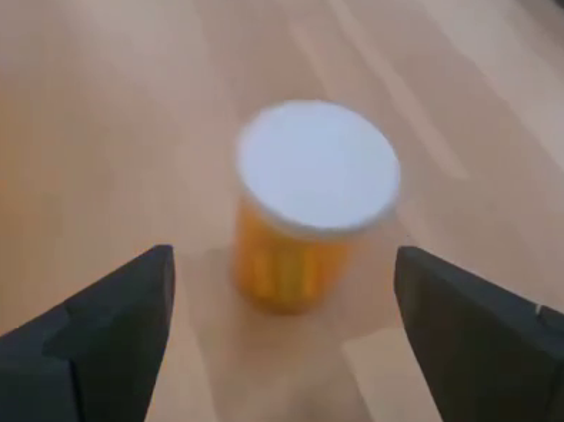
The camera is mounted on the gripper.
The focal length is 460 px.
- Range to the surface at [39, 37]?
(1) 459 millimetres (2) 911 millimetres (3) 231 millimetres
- 3
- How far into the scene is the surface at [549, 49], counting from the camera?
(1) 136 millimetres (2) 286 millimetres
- 2
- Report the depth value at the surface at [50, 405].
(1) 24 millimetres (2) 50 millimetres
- 2
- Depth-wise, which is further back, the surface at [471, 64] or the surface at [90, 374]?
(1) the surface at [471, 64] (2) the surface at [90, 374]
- 1
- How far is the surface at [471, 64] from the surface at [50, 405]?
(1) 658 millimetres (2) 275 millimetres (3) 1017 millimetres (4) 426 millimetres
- 2
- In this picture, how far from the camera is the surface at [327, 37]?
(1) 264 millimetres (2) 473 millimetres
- 1
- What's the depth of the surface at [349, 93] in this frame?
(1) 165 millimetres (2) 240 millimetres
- 2
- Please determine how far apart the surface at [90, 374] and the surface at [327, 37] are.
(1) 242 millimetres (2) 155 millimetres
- 1
